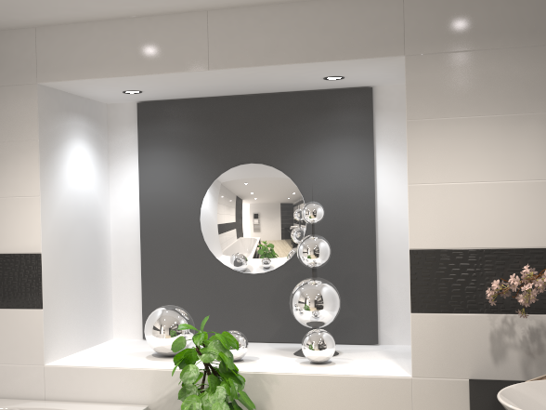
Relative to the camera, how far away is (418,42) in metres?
3.62

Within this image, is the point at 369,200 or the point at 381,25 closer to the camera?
the point at 381,25

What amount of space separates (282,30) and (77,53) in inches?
40.2

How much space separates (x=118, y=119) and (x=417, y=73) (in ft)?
6.42

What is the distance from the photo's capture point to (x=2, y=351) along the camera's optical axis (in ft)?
13.3

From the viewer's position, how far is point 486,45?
3.56 m

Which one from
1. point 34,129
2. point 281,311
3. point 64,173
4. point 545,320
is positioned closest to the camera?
point 545,320

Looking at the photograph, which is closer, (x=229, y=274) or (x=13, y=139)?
(x=13, y=139)

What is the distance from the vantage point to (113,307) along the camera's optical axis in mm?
4836

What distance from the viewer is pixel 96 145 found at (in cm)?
468

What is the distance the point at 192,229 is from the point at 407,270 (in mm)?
1221

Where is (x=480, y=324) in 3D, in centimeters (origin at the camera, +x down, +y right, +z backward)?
(51, 88, -356)

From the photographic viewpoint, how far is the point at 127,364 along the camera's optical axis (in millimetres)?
3991

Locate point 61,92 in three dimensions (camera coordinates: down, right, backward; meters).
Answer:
(-0.59, -1.11, -4.28)

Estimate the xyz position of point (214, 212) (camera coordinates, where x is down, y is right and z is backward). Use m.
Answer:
(0.04, -0.34, -4.65)

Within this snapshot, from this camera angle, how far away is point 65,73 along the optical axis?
3.99 meters

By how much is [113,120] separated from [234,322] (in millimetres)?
1385

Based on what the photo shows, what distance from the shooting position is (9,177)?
405 cm

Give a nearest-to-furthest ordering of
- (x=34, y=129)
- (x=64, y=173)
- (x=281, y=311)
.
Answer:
(x=34, y=129)
(x=64, y=173)
(x=281, y=311)

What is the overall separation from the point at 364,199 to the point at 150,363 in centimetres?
144

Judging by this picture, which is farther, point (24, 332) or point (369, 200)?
point (369, 200)

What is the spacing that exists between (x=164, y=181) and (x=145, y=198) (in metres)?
0.15

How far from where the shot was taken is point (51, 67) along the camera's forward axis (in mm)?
4006
